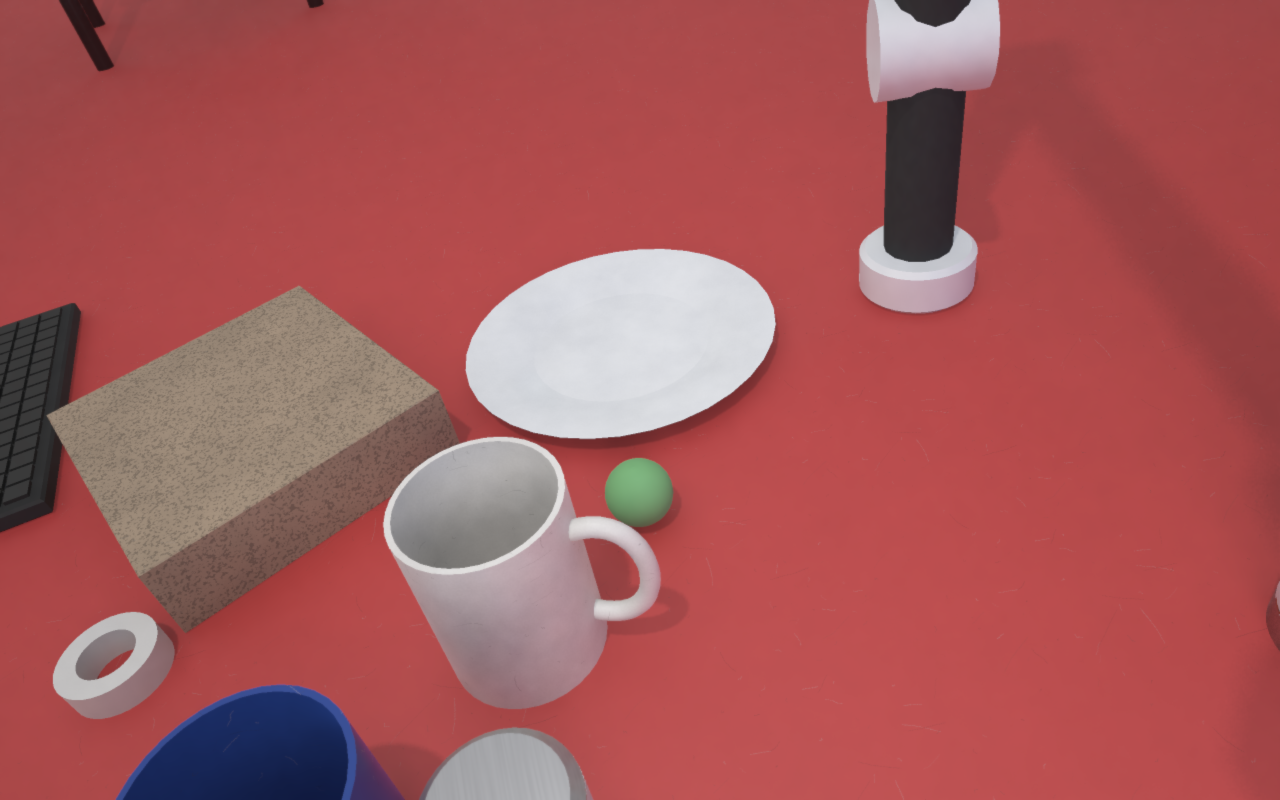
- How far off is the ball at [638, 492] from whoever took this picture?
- 48.3 cm
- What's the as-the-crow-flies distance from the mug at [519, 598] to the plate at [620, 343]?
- 29.7 cm
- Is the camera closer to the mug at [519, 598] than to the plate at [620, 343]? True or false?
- true
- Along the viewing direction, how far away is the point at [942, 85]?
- 52.7 cm
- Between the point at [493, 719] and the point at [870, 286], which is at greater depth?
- the point at [870, 286]
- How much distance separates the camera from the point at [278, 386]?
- 58.4 cm
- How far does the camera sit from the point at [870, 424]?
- 54.4 cm
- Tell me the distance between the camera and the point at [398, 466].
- 55.6 cm
